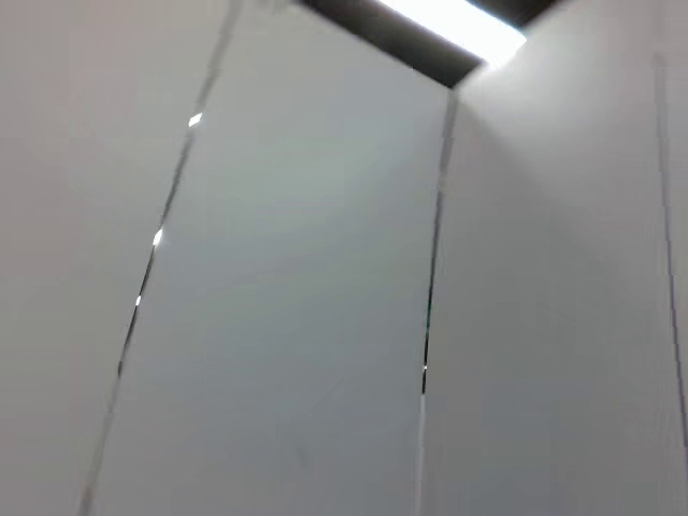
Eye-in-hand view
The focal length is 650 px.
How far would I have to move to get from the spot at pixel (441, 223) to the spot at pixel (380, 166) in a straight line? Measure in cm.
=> 12.9 cm.
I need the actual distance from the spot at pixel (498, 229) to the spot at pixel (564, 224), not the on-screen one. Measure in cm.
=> 10.8 cm.
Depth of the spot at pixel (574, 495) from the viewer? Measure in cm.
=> 65.6 cm.
